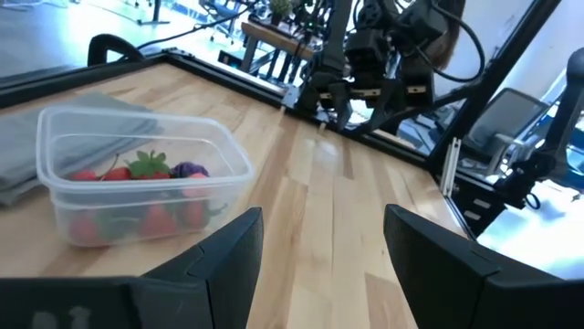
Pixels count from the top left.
what sideways move puts the gripper in line with the small red fruit seen at <86, 175> in mm? Reply in plain English.
Answer: 224 mm left.
what sideways move puts the gripper in line with the tupperware seen at <106, 210> in mm? Reply in plain English.
Answer: 157 mm left.
what sideways move puts the gripper in line with the red strawberry seen at <159, 223> in mm? Reply in plain English.
Answer: 134 mm left.
